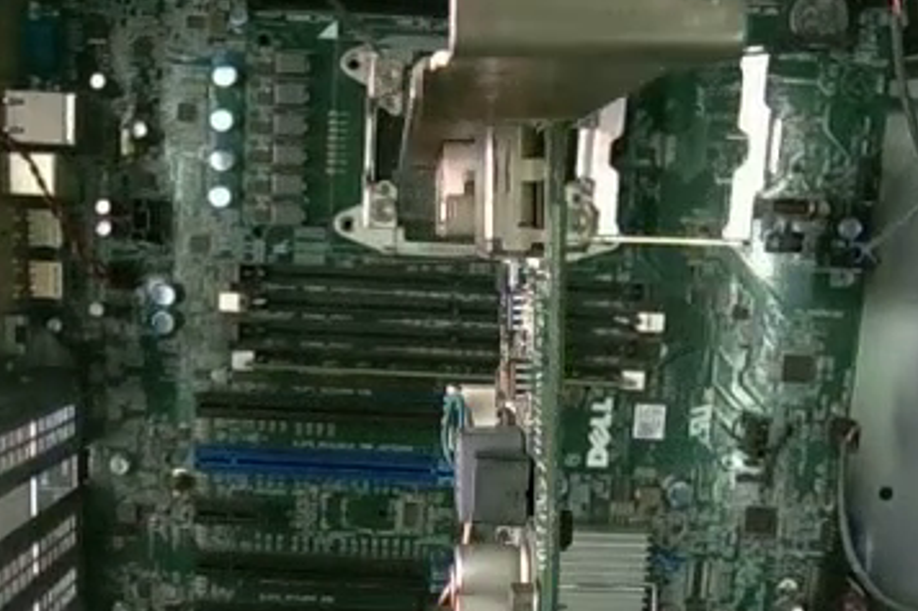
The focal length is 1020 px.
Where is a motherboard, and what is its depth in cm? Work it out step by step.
Position in the image: (272, 364)
Endpoints: (23, 309), (856, 318)
Size in pixels = √((856 − 23)² + (318 − 309)²) = 833 px
Real size ≈ 30.3 cm
Depth = focal length × real size / size in pixels = 1020 × 30.3 / 833 = 37.1 cm
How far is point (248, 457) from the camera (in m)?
0.377
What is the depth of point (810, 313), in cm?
37.3
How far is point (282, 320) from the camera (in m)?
0.369
